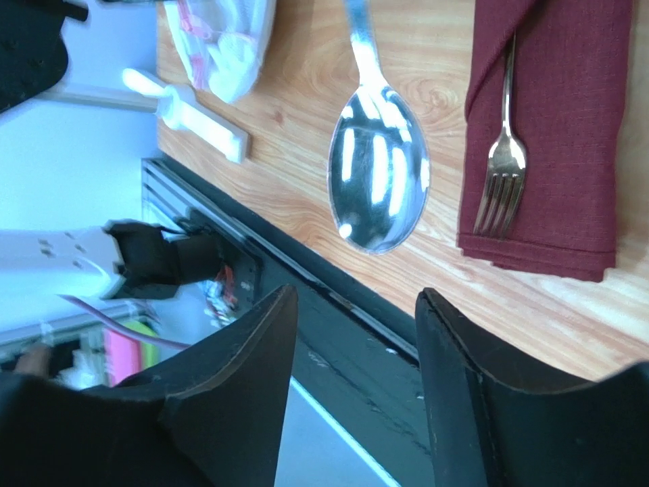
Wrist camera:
Looking at this photo, what's the depth of the point at 105,454? (Unit: centimeters)
4.6
Please report the distance between the lens and the point at 272,383. (Unit: centimeters)
10.7
For this image, determine the depth of the point at 33,28. (Unit: centimeters)
21.8
Estimate how far from the lens the point at 7,103 is. (Unit: centimeters)
24.1
Compute the depth of the point at 355,280 in camera coordinates. (Unit: centimeters)
40.8
Which of these is closer to the viewer: the point at 235,419 or the point at 558,255?
point at 235,419
Measure the point at 272,383 to the point at 33,28, straight line. (Unit: centimeters)
21.8
